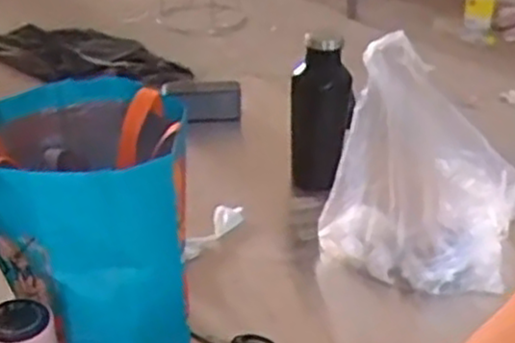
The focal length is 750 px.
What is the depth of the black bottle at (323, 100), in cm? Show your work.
Endpoints: (323, 30), (323, 190)
Physical size ≈ 21.9 cm
Size in the image = 190 − 30 = 160 px
Distance from the camera = focal length × physical size ÷ size in the image = 750 × 21.9 ÷ 160 = 102.7 cm
